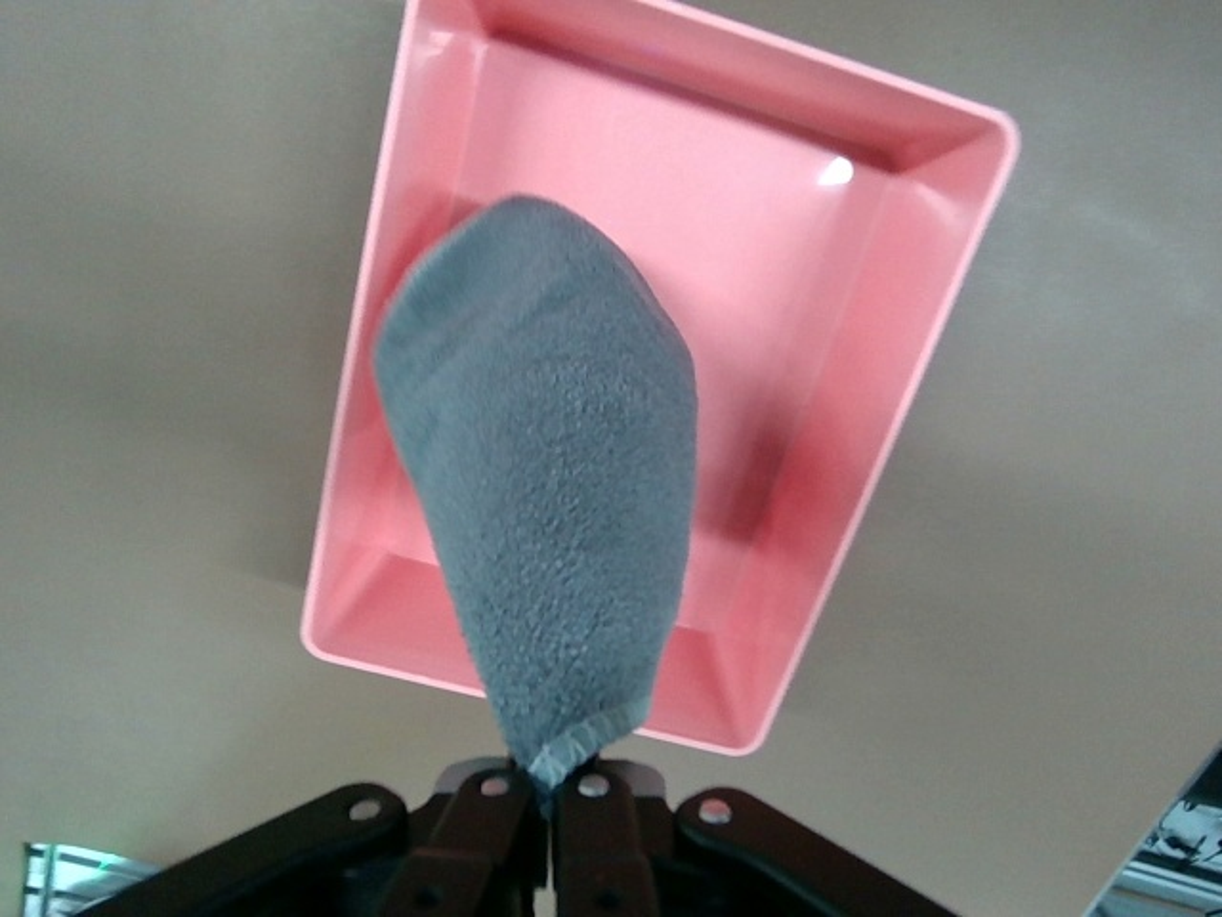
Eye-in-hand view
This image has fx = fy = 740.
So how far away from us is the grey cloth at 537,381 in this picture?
The grey cloth at 537,381 sits about 0.173 m away.

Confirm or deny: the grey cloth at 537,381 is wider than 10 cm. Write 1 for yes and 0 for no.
0

